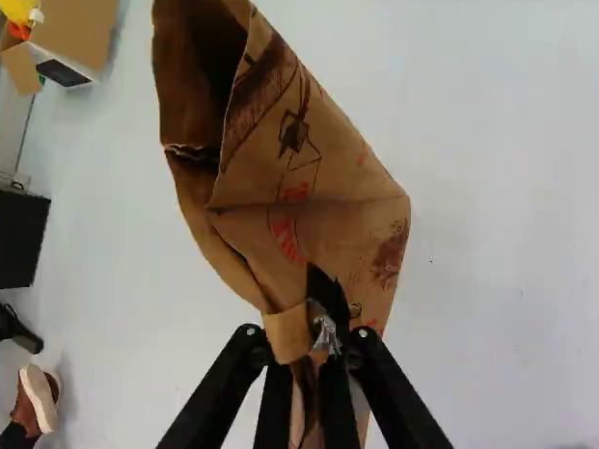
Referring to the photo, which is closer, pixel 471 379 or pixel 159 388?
pixel 471 379

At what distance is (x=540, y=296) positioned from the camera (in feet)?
1.77

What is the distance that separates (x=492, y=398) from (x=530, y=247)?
0.40 meters

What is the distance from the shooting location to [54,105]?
1428 mm

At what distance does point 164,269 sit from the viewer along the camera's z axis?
961 millimetres

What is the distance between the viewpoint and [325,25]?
0.86m

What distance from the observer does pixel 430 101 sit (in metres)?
0.70

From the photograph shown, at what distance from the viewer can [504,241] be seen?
1.911 feet

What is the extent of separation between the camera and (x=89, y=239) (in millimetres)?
1156

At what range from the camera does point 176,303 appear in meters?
0.92

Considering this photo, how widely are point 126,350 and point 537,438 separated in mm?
1421

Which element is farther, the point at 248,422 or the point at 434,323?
the point at 248,422

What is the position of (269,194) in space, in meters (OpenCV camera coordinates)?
(-0.019, -0.019, 0.147)

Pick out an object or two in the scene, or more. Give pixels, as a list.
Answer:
- grocery bag (317, 216)

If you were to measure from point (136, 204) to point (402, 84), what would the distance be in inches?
45.74

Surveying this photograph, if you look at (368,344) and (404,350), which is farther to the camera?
(404,350)

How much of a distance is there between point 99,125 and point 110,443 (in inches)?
59.34

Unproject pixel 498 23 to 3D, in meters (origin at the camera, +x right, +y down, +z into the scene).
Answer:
(0.583, -0.592, 0.657)
